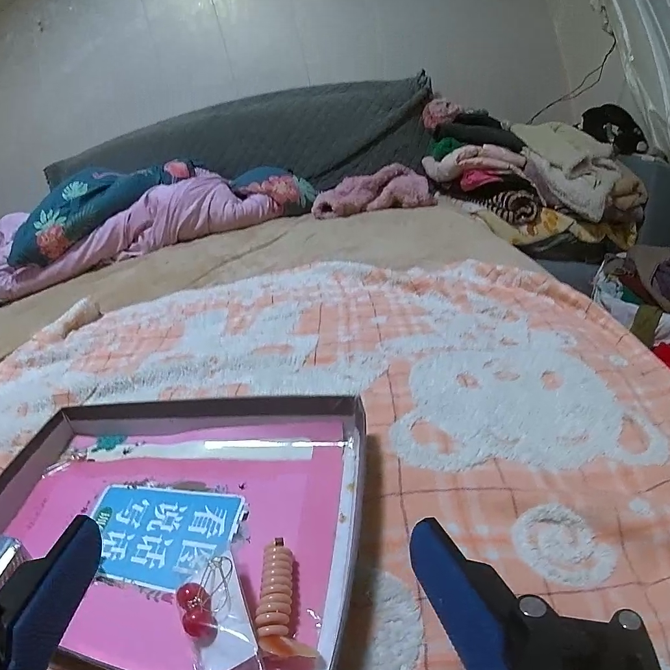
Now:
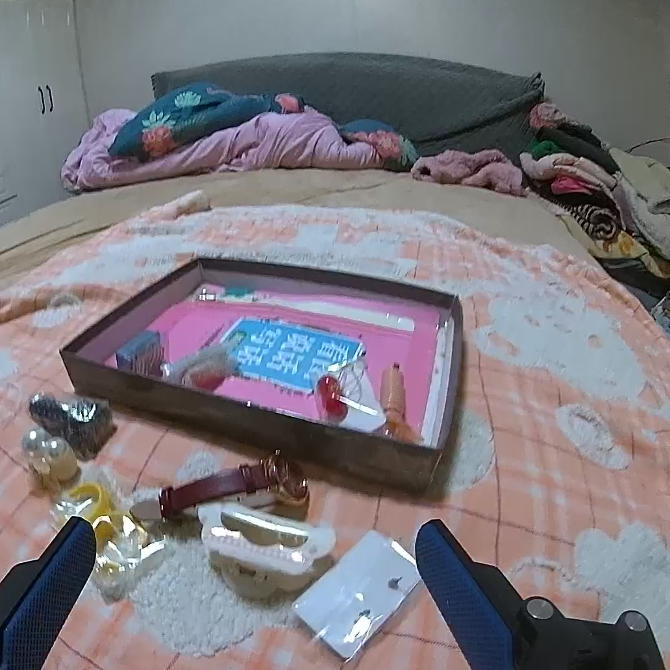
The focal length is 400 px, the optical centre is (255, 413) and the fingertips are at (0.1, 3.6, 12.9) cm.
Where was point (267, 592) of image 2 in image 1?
out of view
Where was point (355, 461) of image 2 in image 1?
out of view
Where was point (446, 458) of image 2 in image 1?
[354, 664]
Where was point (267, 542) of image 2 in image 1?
out of view
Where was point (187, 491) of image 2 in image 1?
out of view
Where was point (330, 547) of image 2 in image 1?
out of view
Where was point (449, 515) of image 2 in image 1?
out of view
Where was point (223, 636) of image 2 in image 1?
out of view
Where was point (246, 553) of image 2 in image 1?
out of view
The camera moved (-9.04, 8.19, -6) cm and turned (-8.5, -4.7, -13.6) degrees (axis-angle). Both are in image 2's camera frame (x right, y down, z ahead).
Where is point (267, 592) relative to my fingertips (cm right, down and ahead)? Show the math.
In image 1: out of view, so can't triangulate
Depth ~ 19.4 cm
Right of the camera ~ 0.6 cm
Down from the camera ~ 9.4 cm
Offset = (right, down, depth) - fingertips = (0.6, 9.4, 19.4) - (0.1, 3.6, 12.9) = (0.5, 5.8, 6.5) cm
Between the fingers? no
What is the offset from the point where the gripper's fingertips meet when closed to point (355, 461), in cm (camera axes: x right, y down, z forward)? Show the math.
In image 1: out of view, so can't triangulate
Depth ~ 23.2 cm
Right of the camera ~ 6.0 cm
Down from the camera ~ 2.9 cm
Offset = (right, down, depth) - fingertips = (6.0, 2.9, 23.2) - (0.1, 3.6, 12.9) = (5.9, -0.7, 10.3) cm
Between the fingers? no
